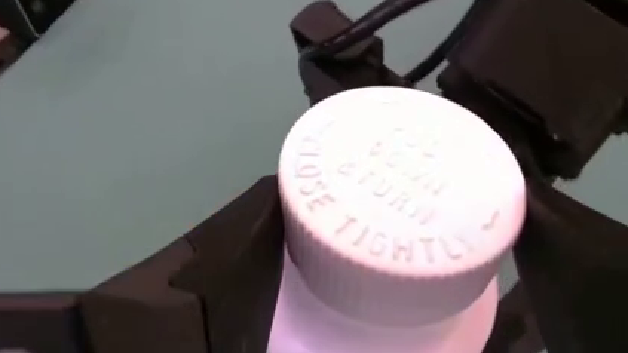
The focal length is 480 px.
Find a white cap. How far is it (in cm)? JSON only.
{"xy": [400, 177], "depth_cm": 9.1}
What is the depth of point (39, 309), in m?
0.04
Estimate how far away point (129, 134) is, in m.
0.30
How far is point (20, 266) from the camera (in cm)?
24.2
